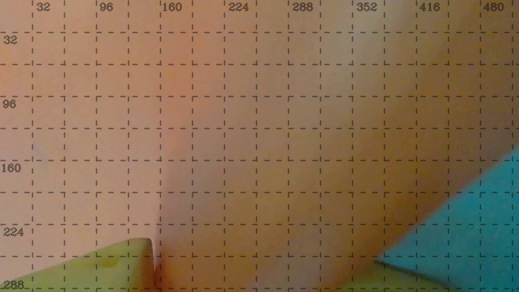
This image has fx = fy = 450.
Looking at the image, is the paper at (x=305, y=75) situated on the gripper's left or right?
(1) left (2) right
2
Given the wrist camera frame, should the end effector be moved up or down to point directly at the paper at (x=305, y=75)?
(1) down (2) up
2
